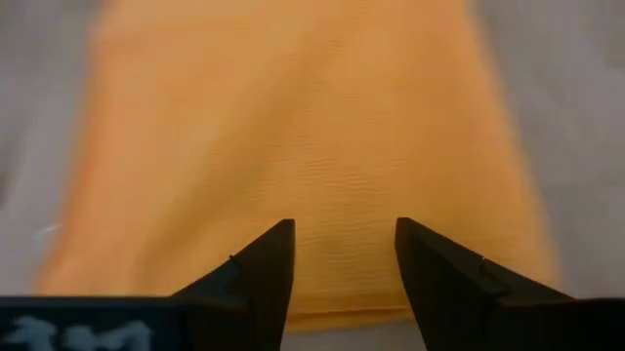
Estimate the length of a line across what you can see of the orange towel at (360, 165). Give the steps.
True size ≈ 20.1 cm
Opposite edges: (77, 165), (522, 165)
Apparent size = 522 - 77 = 445 px
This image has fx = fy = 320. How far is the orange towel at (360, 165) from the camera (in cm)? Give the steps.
Depth = focal length * true size / apparent size = 320 * 20.1 / 445 = 14.5 cm
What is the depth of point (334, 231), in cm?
12.4
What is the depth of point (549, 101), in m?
0.13
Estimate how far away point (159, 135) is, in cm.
15.2
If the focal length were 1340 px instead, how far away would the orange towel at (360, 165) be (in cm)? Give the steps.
Depth = focal length * true size / apparent size = 1340 * 20.1 / 445 = 60.5 cm
